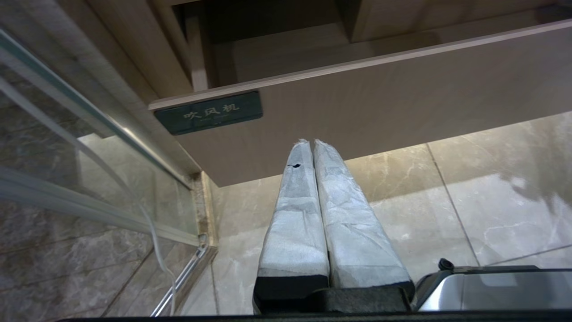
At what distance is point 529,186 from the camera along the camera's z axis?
2.282 ft

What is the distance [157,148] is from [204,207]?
19.9 centimetres

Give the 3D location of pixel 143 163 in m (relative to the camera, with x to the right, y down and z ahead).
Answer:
(-0.223, -0.004, 0.444)

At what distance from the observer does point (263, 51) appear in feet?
1.698

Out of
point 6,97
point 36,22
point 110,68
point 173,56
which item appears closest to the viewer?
point 6,97

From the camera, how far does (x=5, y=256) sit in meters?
0.626

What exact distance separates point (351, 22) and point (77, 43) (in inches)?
15.72

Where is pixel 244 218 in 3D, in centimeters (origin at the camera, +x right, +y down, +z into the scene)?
(-10.0, 12.5, 68.4)

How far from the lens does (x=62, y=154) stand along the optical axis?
266 mm

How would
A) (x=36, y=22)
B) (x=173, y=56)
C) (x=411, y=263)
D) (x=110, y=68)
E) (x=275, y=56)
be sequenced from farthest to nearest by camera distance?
(x=411, y=263) → (x=275, y=56) → (x=173, y=56) → (x=110, y=68) → (x=36, y=22)

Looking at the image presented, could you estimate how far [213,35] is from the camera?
52.9 centimetres

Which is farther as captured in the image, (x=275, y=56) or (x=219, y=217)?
(x=219, y=217)

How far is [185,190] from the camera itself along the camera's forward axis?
0.624m

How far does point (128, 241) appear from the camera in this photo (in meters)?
0.635

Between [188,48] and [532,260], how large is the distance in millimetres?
824

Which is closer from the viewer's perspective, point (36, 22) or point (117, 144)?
point (36, 22)

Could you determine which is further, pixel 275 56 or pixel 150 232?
pixel 275 56

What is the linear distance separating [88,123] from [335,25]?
43.3 cm

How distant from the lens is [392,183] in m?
0.710

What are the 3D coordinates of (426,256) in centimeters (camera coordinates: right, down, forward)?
(31.6, 20.4, 64.8)

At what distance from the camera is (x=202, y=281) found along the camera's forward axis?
62.4cm

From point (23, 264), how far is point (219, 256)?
1.377ft

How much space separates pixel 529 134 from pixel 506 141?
66 millimetres
